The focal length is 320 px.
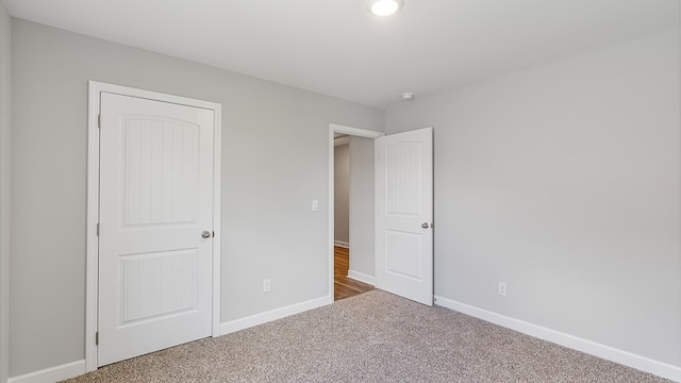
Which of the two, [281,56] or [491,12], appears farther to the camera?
[281,56]

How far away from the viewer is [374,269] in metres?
4.26

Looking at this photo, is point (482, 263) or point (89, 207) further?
point (482, 263)

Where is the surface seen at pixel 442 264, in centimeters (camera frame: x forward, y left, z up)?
(349, -111, -80)

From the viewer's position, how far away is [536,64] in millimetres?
2693

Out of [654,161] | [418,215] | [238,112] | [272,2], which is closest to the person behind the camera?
[272,2]

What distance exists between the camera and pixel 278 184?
3176 millimetres

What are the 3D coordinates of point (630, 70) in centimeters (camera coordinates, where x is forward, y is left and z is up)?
(230, -209, 87)

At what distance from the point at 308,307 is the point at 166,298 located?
4.59 feet

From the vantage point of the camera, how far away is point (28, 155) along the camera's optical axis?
203 centimetres

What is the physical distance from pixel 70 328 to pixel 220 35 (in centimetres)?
226

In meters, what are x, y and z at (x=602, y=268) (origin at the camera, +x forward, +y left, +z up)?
(2.43, -2.00, -0.59)

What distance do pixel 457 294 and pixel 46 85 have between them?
12.6ft

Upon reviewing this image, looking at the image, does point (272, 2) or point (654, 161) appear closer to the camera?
point (272, 2)

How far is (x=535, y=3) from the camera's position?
1830 mm

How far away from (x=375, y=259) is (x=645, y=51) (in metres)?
3.20

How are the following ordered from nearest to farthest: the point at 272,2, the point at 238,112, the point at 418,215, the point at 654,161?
the point at 272,2 → the point at 654,161 → the point at 238,112 → the point at 418,215

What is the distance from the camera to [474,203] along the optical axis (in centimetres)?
322

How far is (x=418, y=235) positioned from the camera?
3.58m

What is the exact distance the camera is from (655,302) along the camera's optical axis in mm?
2213

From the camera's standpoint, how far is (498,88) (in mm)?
3010

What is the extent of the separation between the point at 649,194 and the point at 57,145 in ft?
13.3

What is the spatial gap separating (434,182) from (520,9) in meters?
1.95
